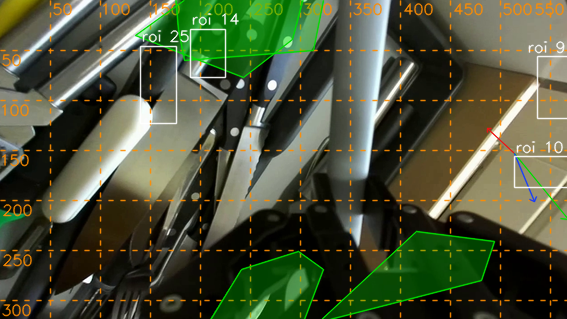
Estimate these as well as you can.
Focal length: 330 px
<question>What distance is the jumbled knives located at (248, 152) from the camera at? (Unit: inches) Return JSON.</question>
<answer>{"value_in": 10.9}</answer>
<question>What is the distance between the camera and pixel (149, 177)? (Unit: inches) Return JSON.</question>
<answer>{"value_in": 9.7}</answer>
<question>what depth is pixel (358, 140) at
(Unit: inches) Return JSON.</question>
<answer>{"value_in": 5.9}</answer>
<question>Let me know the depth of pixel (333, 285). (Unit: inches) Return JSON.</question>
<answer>{"value_in": 3.1}</answer>
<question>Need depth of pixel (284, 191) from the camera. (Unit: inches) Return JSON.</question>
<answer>{"value_in": 13.0}</answer>
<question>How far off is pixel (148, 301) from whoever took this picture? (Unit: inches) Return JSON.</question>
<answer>{"value_in": 3.2}</answer>
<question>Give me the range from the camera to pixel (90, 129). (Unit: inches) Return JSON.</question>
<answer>{"value_in": 8.9}</answer>
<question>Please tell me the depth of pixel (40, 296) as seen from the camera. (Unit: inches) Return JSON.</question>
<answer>{"value_in": 10.7}</answer>
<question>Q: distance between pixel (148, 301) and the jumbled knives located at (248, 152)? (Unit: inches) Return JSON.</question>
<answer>{"value_in": 7.9}</answer>
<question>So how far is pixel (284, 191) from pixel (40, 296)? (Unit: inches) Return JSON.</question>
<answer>{"value_in": 8.8}</answer>
